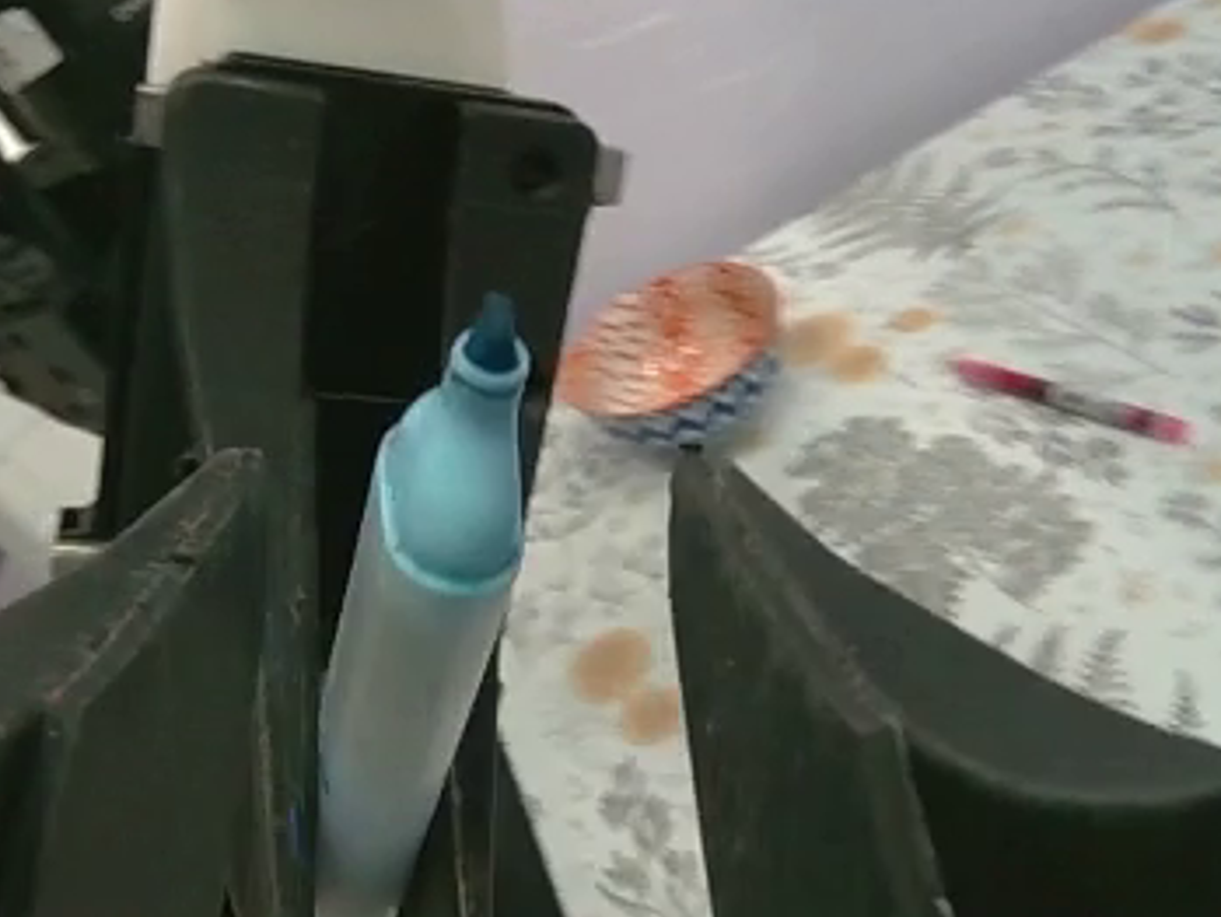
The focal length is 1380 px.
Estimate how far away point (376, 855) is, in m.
0.16
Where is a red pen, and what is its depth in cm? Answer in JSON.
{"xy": [984, 376], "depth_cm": 62.8}
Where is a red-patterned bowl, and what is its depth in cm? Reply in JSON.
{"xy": [673, 362], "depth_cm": 72.2}
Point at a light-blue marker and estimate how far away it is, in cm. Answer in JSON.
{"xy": [439, 537], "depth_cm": 13.2}
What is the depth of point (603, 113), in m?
0.82
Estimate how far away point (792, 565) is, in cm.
10.6
